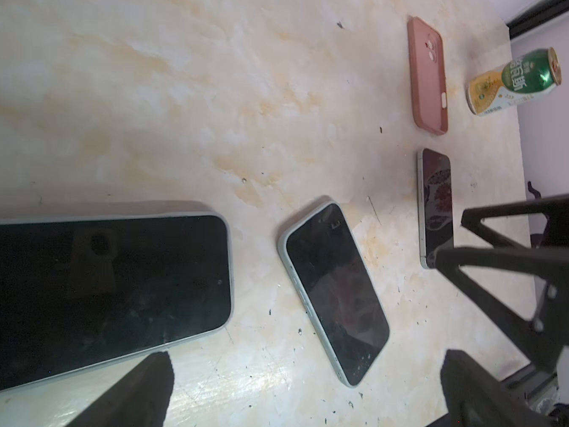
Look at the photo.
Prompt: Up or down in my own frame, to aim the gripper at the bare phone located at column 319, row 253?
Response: Shift down.

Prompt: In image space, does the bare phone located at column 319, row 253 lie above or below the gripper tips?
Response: In the image, the bare phone located at column 319, row 253 is above the gripper tips.

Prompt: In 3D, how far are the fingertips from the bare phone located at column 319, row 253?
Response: Distance is 0.152 m.

